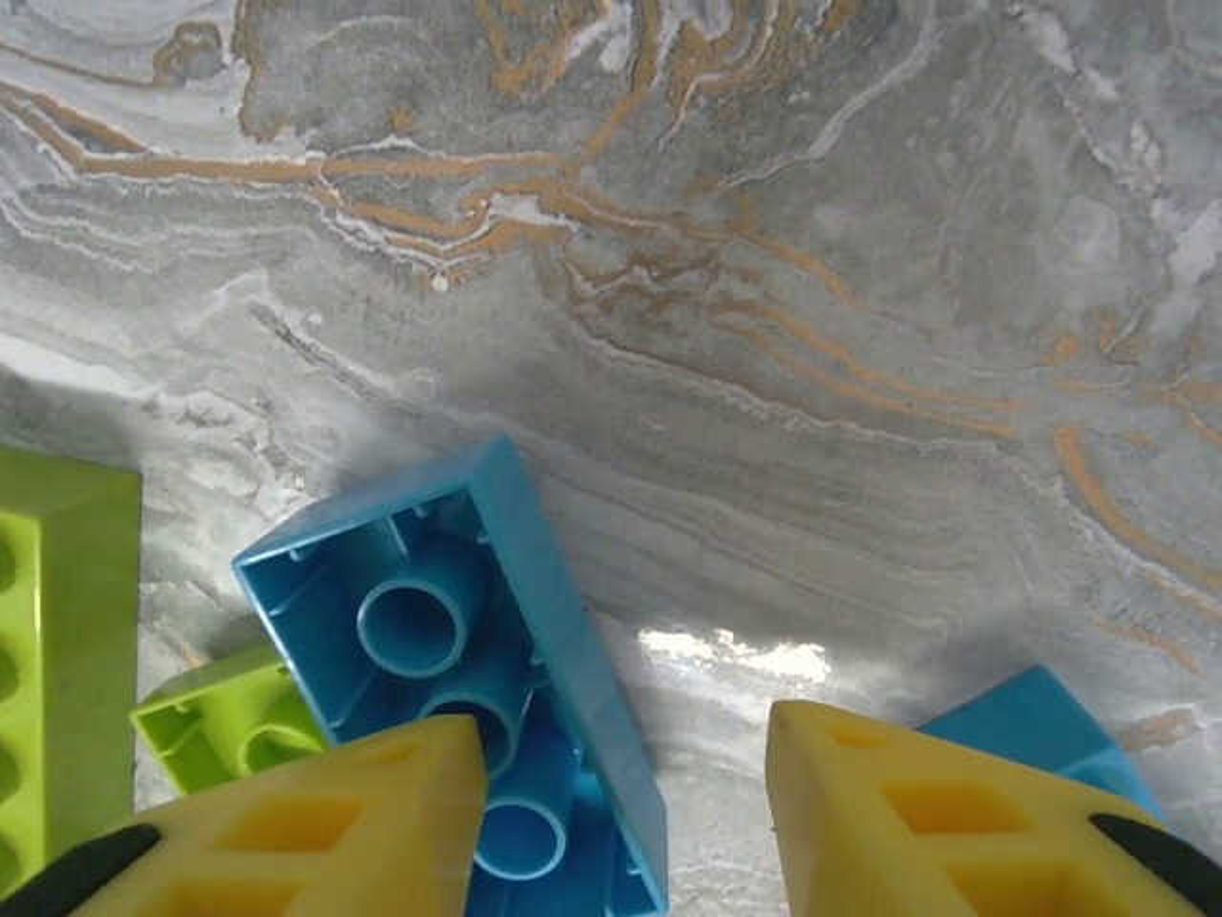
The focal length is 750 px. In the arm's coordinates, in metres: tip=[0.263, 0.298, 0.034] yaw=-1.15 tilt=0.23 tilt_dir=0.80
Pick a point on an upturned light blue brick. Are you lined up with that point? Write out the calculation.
Upturned light blue brick: at (459, 652)
Where the gripper would land: (623, 728)
Offset right in the picture ≈ -0.017 m
Offset up in the picture ≈ 0.015 m
Picture right, in the arm's axes = (cos(yaw), sin(yaw)) = (cos(-1.15), sin(-1.15)) = (0.408, -0.913)
Picture up, in the arm's axes = (-sin(yaw), cos(yaw)) = (0.913, 0.408)
Move = offset right · picture right + offset up · picture up = -0.017 · (0.408, -0.913) + 0.015 · (0.913, 0.408) = (0.007, 0.022) m
New position = tip + move = (0.263, 0.298) + (0.007, 0.022) = (0.270, 0.320) m
Length of the move = √(0.007² + 0.022²) = 0.023 m
Lined up (within 0.02 m)? 0.023 ≥ 0.02, so no
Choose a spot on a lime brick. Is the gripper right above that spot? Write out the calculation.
Lime brick: at (65, 652)
Where the gripper would land: (623, 728)
Offset right in the picture ≈ -0.075 m
Offset up in the picture ≈ 0.009 m
Picture right, in the arm's axes = (cos(yaw), sin(yaw)) = (cos(-1.15), sin(-1.15)) = (0.408, -0.913)
Picture up, in the arm's axes = (-sin(yaw), cos(yaw)) = (0.913, 0.408)
Move = offset right · picture right + offset up · picture up = -0.075 · (0.408, -0.913) + 0.009 · (0.913, 0.408) = (-0.022, 0.072) m
New position = tip + move = (0.263, 0.298) + (-0.022, 0.072) = (0.241, 0.370) m
Length of the move = √((-0.022)² + 0.072²) = 0.075 m
Lined up (within 0.02 m)? 0.075 ≥ 0.02, so no
